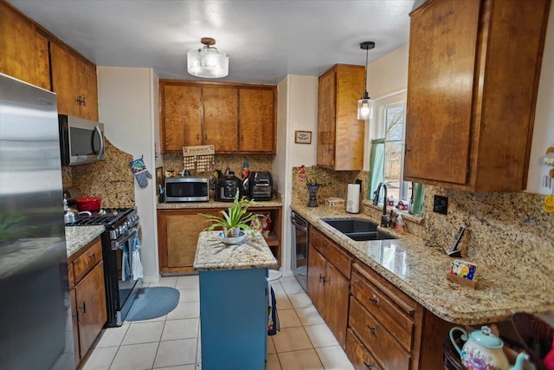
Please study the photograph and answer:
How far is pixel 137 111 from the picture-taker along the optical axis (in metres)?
3.23

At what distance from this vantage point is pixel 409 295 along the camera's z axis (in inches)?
56.2

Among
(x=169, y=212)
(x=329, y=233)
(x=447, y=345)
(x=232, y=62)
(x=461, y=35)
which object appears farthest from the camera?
(x=169, y=212)

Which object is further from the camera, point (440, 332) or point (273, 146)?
point (273, 146)

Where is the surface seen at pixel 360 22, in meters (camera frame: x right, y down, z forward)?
(0.55, -1.07, 2.03)

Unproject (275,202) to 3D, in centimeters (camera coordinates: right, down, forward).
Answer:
(-2, 21, 366)

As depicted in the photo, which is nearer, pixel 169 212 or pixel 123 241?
pixel 123 241

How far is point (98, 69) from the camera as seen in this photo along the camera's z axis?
315 cm

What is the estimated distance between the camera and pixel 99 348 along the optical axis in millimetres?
2332

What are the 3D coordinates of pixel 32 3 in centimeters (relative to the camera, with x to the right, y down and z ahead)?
(-145, -108, 181)

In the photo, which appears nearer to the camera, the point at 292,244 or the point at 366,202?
the point at 366,202

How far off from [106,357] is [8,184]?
1791mm

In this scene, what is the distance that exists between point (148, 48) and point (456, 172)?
248 cm

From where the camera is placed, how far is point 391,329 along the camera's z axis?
63.4 inches

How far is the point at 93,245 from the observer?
2301 mm

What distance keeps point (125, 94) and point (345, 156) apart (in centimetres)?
237

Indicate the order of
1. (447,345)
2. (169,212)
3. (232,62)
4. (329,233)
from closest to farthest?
(447,345) < (329,233) < (232,62) < (169,212)

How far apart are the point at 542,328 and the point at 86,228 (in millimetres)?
2743

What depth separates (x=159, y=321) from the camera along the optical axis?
2695 millimetres

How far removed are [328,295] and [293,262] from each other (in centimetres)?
107

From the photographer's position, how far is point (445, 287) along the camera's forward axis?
144 cm

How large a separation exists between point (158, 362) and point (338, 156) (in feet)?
7.61

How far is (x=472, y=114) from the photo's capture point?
1486 mm
